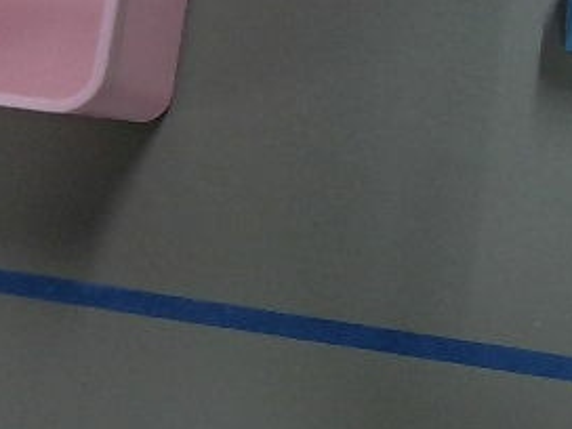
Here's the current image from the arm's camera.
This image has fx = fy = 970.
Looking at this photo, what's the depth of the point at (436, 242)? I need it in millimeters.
Approx. 398 mm
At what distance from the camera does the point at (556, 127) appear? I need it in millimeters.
Approx. 391 mm
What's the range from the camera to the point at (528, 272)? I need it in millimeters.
Approx. 391 mm
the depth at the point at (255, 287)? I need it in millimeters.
Approx. 410 mm
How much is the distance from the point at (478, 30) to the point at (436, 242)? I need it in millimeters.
Approx. 91 mm
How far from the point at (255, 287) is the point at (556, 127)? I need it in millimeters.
Approx. 141 mm
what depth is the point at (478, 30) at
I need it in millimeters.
Approx. 398 mm
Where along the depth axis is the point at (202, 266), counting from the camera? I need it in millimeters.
Approx. 414 mm
